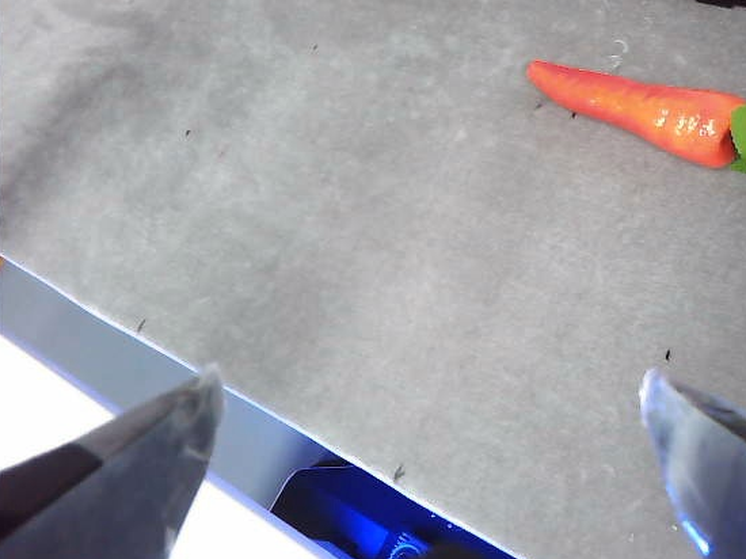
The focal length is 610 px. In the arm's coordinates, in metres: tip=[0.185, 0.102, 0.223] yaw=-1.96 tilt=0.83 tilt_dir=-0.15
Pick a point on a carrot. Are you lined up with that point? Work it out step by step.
Carrot: at (708, 128)
Going straight down, the gripper lands at: (531, 484)
Error right in the picture ≈ 0.108 m
Error up in the picture ≈ 0.177 m
Picture right, in the arm's axes = (cos(yaw), sin(yaw)) = (cos(-1.96), sin(-1.96)) = (-0.379, -0.925)
Picture up, in the arm's axes = (-sin(yaw), cos(yaw)) = (0.925, -0.379)
Move = error right * picture right + error up * picture up = 0.108 * (-0.379, -0.925) + 0.177 * (0.925, -0.379) = (0.123, -0.167) m
Goal = tip + move = (0.185, 0.102) + (0.123, -0.167) = (0.308, -0.065) m
Length of the move = sqrt(0.123^2 + (-0.167)^2) = 0.207 m
Lined up (within 0.02 m)? 0.207 >= 0.02, so no
